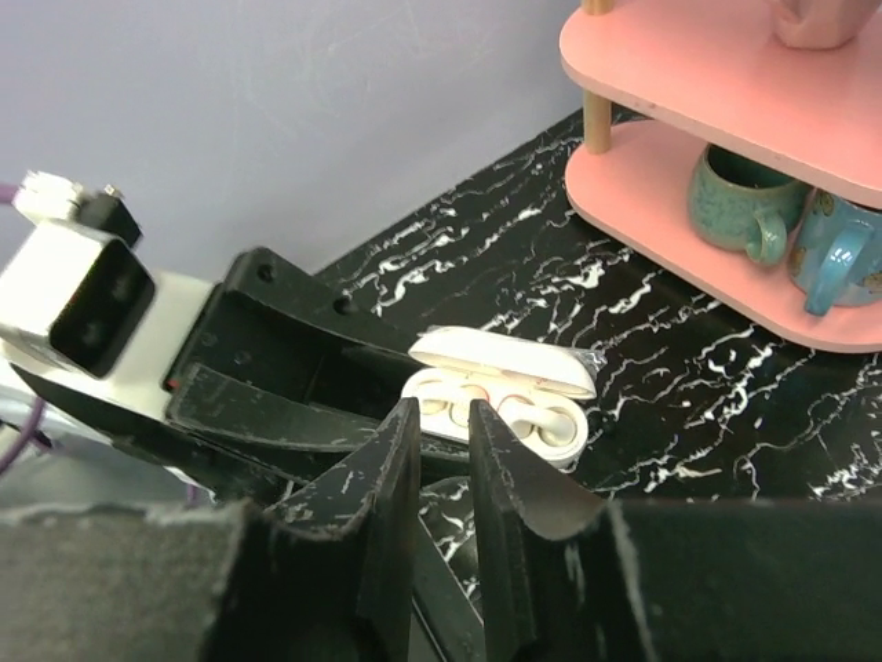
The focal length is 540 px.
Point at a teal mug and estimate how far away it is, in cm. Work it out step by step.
Position in the image: (746, 206)
Opposite edges: (690, 185), (793, 227)
Size in pixels = √((793 - 690)² + (227 - 185)²) = 111 px
Real size ≈ 9.6 cm
Distance from the camera = focal length × real size / size in pixels = 540 × 9.6 / 111 = 46.7 cm
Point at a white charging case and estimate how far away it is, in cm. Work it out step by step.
Position in the image: (488, 364)
Opposite edges: (411, 376), (584, 412)
Size in pixels = √((584 - 411)² + (412 - 376)²) = 177 px
Real size ≈ 6.3 cm
Distance from the camera = focal length × real size / size in pixels = 540 × 6.3 / 177 = 19.2 cm
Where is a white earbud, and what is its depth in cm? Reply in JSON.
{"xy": [556, 426], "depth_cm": 18.2}
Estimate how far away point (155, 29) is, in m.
0.485
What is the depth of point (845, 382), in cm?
46.6
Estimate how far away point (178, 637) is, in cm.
2.9
